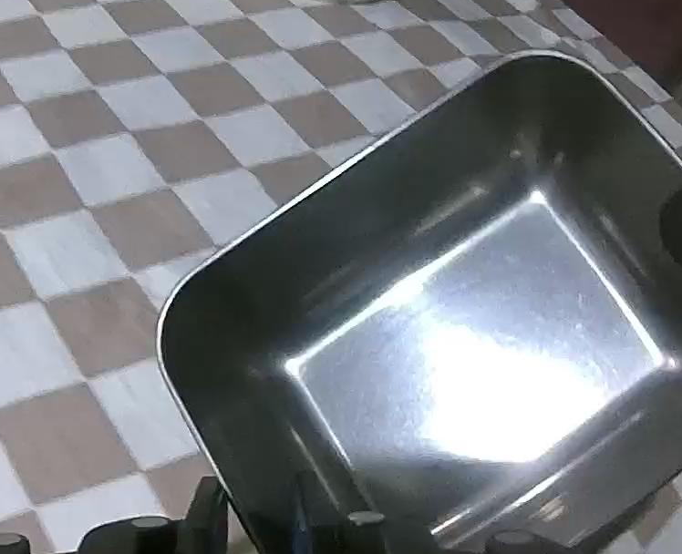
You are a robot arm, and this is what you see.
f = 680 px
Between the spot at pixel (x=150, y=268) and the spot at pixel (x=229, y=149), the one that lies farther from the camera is the spot at pixel (x=229, y=149).
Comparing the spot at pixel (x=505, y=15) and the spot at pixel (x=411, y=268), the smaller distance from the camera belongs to the spot at pixel (x=411, y=268).
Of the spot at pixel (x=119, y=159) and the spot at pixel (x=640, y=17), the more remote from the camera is the spot at pixel (x=640, y=17).
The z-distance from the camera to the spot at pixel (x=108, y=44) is 34.2cm.
